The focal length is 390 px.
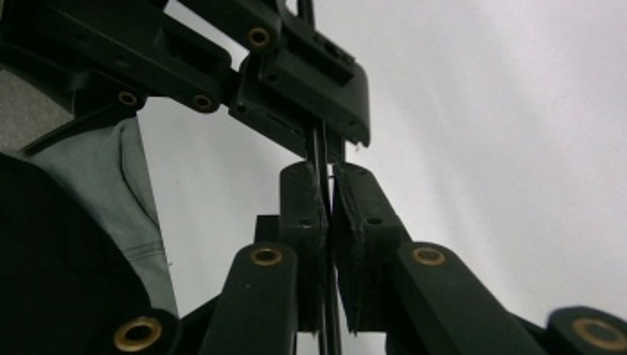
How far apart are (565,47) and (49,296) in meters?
0.318

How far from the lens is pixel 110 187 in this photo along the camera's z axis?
310 millimetres

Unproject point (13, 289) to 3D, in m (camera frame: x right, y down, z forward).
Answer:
(-0.179, 0.067, 0.221)

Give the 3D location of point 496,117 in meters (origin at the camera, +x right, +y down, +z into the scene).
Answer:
(0.084, -0.028, 0.185)

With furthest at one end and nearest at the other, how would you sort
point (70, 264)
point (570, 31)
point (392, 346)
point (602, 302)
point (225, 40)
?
point (70, 264)
point (225, 40)
point (570, 31)
point (602, 302)
point (392, 346)

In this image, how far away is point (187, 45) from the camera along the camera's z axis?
112 millimetres

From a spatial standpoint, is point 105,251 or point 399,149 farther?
point 105,251

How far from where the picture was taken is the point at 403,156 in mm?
188

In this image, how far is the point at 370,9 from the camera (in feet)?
0.684

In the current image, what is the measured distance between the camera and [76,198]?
31.0 cm

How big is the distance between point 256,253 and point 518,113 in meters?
0.160

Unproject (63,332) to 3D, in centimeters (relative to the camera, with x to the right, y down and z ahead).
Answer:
(-15.3, 9.6, 23.1)

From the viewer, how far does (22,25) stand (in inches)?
3.74

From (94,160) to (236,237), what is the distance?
19.9 cm

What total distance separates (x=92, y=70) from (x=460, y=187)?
15.3 centimetres

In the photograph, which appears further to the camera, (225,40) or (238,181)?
(225,40)

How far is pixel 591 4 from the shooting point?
7.45 inches

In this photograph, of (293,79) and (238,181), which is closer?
(293,79)

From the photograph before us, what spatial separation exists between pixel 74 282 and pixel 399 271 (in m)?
0.261

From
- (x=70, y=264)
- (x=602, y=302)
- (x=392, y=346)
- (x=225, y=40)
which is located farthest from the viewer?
(x=70, y=264)

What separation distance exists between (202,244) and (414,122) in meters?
0.121

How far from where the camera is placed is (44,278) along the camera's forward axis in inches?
9.39

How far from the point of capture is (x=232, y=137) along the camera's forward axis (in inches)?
8.13
